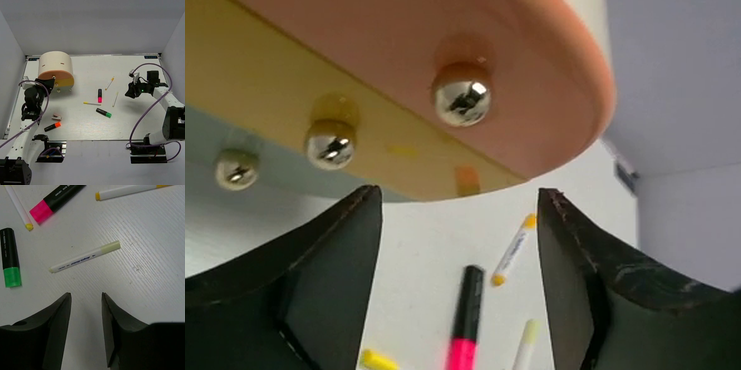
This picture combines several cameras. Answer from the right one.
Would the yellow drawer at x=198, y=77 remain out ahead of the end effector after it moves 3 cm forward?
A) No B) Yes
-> B
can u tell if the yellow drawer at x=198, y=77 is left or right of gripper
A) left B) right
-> A
